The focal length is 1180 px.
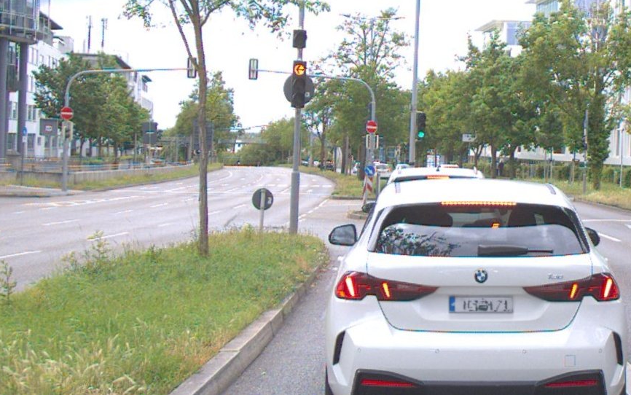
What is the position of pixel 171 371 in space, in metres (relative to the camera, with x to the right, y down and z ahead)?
(-0.96, 1.12, 8.18)

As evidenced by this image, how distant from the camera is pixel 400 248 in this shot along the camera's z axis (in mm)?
6334

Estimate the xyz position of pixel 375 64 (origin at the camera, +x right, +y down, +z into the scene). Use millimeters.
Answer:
(3372, -7150, 66301)

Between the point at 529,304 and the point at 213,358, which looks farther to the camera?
the point at 213,358

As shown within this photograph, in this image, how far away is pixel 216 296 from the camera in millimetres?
12125

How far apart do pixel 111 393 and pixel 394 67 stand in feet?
240

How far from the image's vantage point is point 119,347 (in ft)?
26.0

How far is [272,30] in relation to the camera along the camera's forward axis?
15314mm

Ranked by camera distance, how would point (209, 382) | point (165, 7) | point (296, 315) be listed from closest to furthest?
point (209, 382) < point (296, 315) < point (165, 7)

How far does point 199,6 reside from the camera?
52.1 ft

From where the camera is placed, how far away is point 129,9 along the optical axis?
17.3 meters

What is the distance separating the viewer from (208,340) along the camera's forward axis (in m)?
9.59

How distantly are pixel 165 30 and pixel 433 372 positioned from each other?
10.7 meters

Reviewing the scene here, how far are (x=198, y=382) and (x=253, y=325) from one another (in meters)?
2.85

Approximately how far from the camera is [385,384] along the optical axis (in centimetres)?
647

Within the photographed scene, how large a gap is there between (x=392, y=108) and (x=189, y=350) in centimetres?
5625

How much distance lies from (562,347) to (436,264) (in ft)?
2.67

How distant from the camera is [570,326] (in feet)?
21.0

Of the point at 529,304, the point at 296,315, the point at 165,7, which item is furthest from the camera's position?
the point at 165,7

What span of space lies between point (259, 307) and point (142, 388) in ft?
13.2

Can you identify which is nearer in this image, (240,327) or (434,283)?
(434,283)

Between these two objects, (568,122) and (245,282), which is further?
(568,122)

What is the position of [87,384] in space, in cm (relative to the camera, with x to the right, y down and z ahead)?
(-129, 102, 700)
